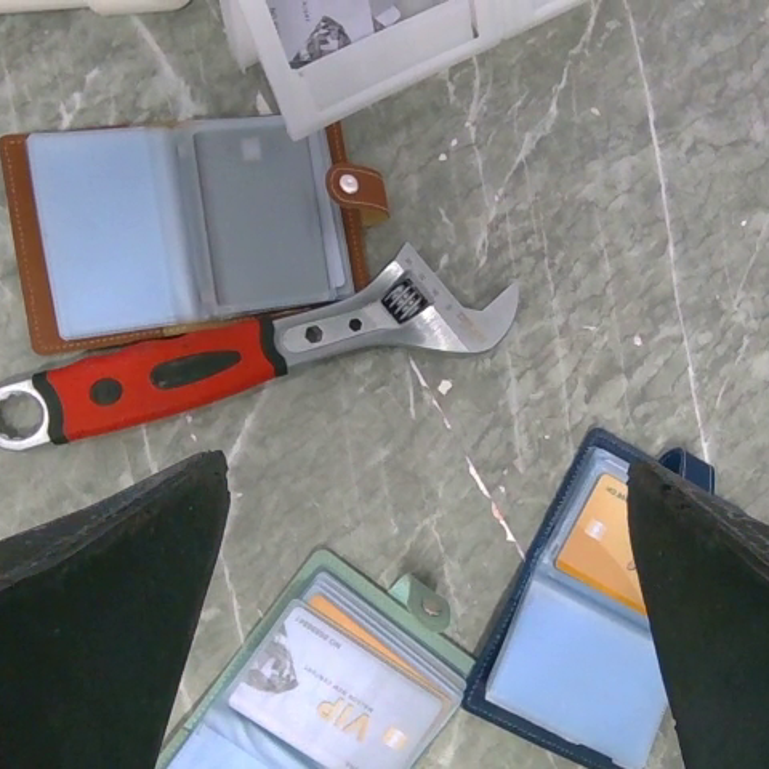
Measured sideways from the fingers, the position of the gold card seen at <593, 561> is 0.077 meters right.
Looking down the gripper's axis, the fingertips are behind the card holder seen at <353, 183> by 0.199 meters.
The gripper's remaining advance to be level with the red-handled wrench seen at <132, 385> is 0.117 meters.
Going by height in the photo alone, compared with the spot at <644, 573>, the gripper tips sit higher.
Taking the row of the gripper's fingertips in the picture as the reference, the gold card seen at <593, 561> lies below it.
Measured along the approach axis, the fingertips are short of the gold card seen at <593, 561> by 0.074 meters.
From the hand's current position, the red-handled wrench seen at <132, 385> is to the left.
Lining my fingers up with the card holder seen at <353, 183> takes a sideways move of 0.043 meters left.
